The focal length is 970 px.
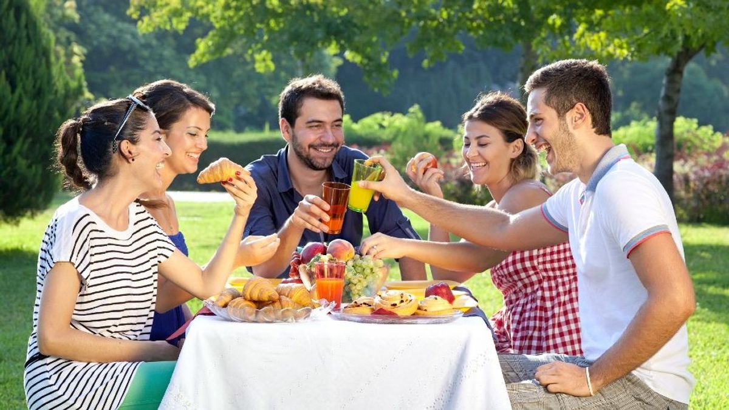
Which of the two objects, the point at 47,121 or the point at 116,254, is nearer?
the point at 116,254

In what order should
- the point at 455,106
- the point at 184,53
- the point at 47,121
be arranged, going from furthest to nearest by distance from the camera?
the point at 455,106, the point at 184,53, the point at 47,121

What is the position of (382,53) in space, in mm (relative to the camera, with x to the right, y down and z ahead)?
(341, -2881, 18516)

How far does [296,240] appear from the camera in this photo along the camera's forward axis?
460 centimetres

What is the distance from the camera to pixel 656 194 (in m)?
3.14

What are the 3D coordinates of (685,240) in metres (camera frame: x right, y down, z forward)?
(4.65, 0.51, 14.09)

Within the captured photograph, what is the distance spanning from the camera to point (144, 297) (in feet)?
11.7

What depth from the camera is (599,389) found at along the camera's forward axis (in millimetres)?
3182

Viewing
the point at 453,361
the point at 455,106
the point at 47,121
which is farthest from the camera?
the point at 455,106

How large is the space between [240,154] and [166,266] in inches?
1072

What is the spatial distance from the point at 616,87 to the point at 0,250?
5781cm

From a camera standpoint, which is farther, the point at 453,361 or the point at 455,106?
the point at 455,106

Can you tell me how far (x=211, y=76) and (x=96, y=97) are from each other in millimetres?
6235

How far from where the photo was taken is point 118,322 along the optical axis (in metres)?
3.49

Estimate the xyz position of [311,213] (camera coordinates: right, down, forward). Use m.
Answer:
(-0.23, 0.04, 4.18)

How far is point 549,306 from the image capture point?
431 centimetres

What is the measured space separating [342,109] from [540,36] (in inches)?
436

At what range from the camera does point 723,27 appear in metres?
12.1

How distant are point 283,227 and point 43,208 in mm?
8280

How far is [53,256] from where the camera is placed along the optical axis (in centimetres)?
332

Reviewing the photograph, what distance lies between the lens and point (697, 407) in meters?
5.78

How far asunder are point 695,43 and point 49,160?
8557 millimetres

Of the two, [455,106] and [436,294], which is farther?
[455,106]
